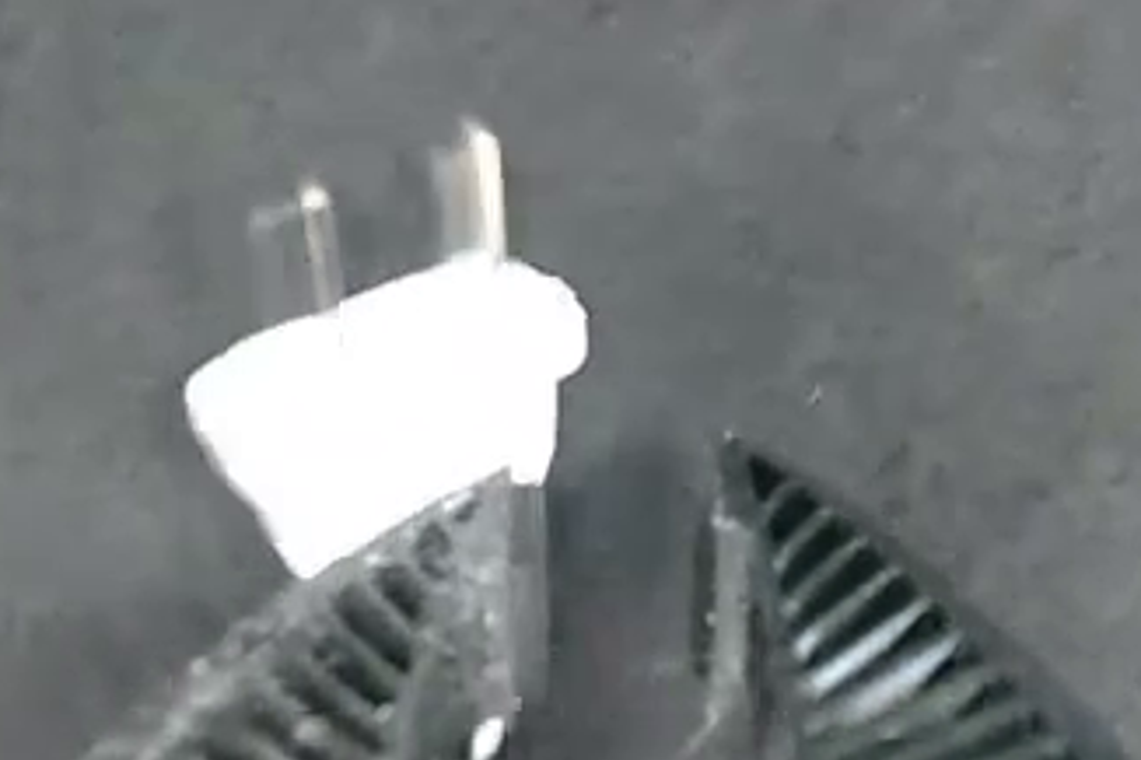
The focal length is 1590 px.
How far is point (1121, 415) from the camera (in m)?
0.133
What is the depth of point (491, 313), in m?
0.119
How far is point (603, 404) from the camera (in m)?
0.125
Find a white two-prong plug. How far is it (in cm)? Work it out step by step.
Pixel: (400, 372)
Edge pixels: (193, 426), (556, 278)
Size in pixels = √((556 - 193)² + (426 - 278)²) = 392 px
Actual size ≈ 3.0 cm
Distance from the camera = focal length × actual size / size in pixels = 1590 × 3.0 / 392 = 12.2 cm
